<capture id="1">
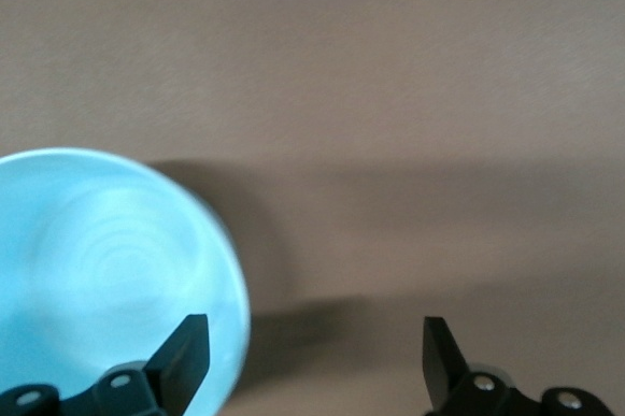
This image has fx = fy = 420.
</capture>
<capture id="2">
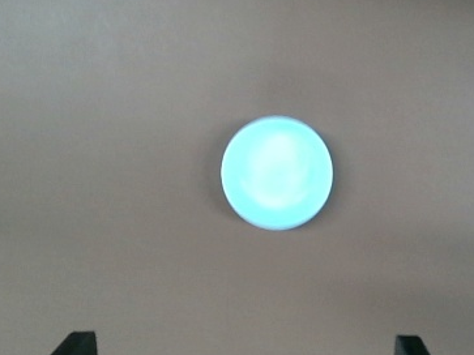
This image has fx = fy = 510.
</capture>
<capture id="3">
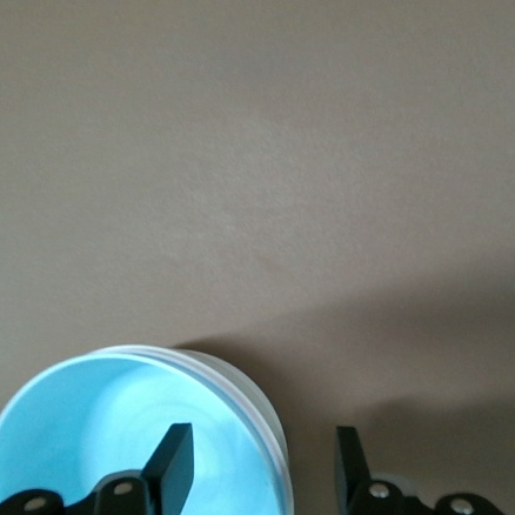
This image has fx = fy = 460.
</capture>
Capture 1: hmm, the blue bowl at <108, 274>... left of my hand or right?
left
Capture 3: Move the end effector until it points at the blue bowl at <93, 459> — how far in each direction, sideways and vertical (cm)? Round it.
8 left and 3 down
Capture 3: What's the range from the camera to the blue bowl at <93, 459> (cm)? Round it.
21
